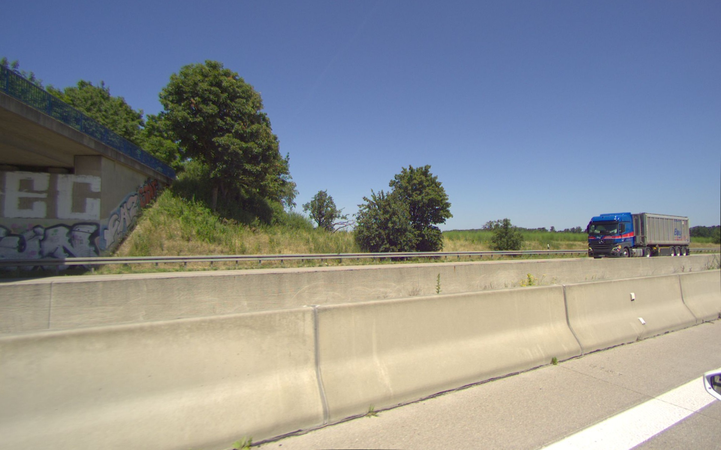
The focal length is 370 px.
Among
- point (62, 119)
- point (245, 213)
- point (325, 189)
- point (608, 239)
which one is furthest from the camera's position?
point (325, 189)

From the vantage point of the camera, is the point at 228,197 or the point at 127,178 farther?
the point at 228,197

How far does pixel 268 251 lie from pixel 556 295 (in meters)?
23.4

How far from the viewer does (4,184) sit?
18432 mm

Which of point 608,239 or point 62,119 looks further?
point 608,239

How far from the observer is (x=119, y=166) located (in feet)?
74.9

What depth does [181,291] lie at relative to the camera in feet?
14.9

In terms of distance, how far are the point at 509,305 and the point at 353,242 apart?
92.5ft

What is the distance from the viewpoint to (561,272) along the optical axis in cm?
866

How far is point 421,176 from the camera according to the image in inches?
1341

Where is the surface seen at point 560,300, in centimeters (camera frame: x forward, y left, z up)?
(480, -256, -92)

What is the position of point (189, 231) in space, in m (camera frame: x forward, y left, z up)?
(24.67, 11.62, -0.27)

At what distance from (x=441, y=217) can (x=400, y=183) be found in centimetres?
544

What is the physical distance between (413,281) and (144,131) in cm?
4344

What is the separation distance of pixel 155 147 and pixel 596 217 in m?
47.2

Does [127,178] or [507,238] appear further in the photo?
[507,238]

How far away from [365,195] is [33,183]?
22.5 m

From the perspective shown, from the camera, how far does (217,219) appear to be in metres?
27.7

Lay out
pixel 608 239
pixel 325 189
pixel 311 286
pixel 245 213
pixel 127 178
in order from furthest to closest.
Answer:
pixel 325 189 → pixel 608 239 → pixel 245 213 → pixel 127 178 → pixel 311 286

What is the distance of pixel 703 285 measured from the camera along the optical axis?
23.8 ft

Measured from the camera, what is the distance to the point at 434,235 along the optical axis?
3456cm

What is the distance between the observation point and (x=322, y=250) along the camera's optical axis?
28893 millimetres

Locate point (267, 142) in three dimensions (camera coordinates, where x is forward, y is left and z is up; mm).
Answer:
(29137, 7587, 6469)
